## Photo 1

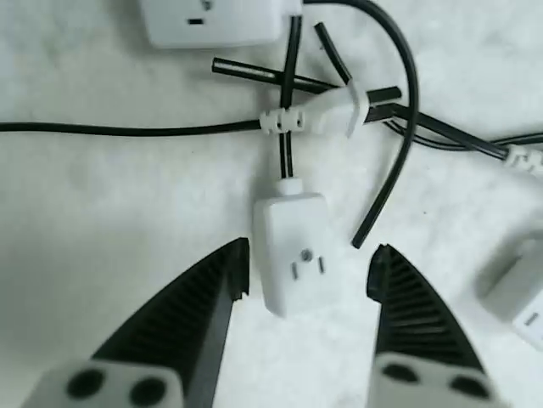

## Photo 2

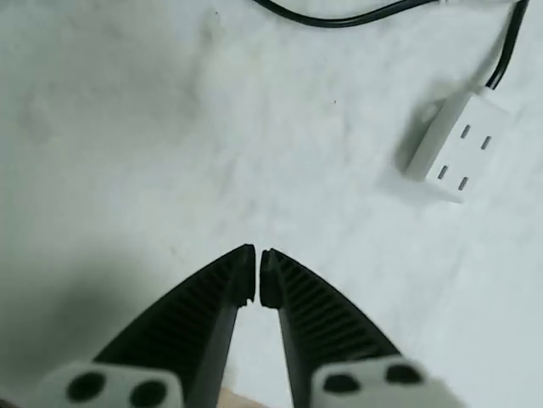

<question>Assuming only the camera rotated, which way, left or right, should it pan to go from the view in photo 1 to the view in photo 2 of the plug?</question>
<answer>Left</answer>
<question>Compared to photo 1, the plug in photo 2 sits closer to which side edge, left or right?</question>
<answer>Right</answer>
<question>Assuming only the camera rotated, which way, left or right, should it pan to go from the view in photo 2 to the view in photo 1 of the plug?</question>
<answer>Right</answer>
